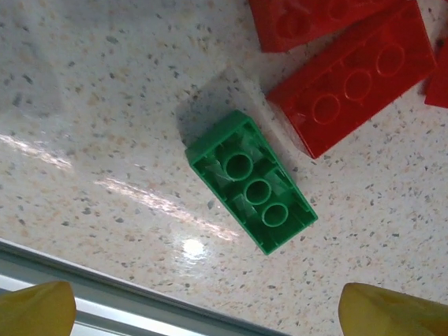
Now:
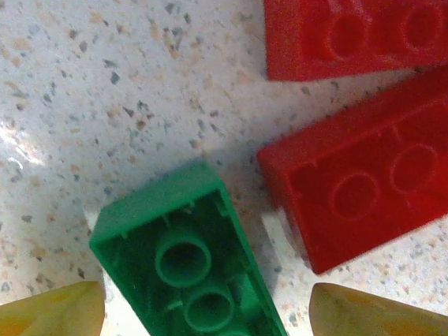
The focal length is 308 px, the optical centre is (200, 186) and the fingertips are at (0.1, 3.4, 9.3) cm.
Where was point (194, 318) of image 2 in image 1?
[250, 198]
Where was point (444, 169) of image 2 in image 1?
[376, 80]
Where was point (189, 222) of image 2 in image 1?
[235, 144]
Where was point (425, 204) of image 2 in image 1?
[371, 103]
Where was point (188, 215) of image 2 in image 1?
[233, 142]
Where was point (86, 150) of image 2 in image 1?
[168, 120]
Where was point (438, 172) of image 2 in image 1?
[374, 82]
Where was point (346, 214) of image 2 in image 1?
[323, 120]
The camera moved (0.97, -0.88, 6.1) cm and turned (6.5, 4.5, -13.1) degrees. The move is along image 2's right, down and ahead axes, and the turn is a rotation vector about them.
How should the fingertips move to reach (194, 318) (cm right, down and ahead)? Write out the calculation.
In image 1: (250, 198)
Lens distortion: small
Without the rotation = (250, 198) rotated by (-6.5, -4.5, 13.1) degrees = (218, 241)
Shift in y = 241 - 318 = -77 px
Pixels from centre = 241 - 186 = 55 px
Depth = (focal length · move down - pixels from centre · move ahead) / shift = (308 · (-0.88) - 55 · 6.1) / (-77) = (-271.04 - 335.5) / (-77) = -606.54 / (-77) = 7.9 cm
Right of the camera = (x - centre x) · depth / focal length = (194 - 200) · 7.9 / 308 = -0.2 cm
Down from the camera = (y - centre y) · depth / focal length = (318 - 186) · 7.9 / 308 = 3.4 cm
Offset = (right, down, depth) - fingertips = (-0.2, 3.4, 7.9) - (0.1, 3.4, 9.3) = (-0.3, 0.0, -1.4) cm
Would the fingertips close on that exact spot? yes
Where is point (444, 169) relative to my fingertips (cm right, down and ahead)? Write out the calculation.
In image 1: (376, 80)
Lens distortion: small
Without the rotation = (376, 80) rotated by (-6.5, -4.5, 13.1) degrees = (356, 158)
Shift in x = 356 - 444 = -88 px
Pixels from centre = 356 - 200 = 156 px
Depth = (focal length · move right - pixels from centre · move ahead) / shift = (308 · 0.97 - 156 · 6.1) / (-88) = (298.76 - 951.6) / (-88) = -652.84 / (-88) = 7.4 cm
Right of the camera = (x - centre x) · depth / focal length = (444 - 200) · 7.4 / 308 = 5.9 cm
Down from the camera = (y - centre y) · depth / focal length = (169 - 186) · 7.4 / 308 = -0.4 cm
Offset = (right, down, depth) - fingertips = (5.9, -0.4, 7.4) - (0.1, 3.4, 9.3) = (5.8, -3.8, -1.9) cm
Would the fingertips close on that exact spot? no
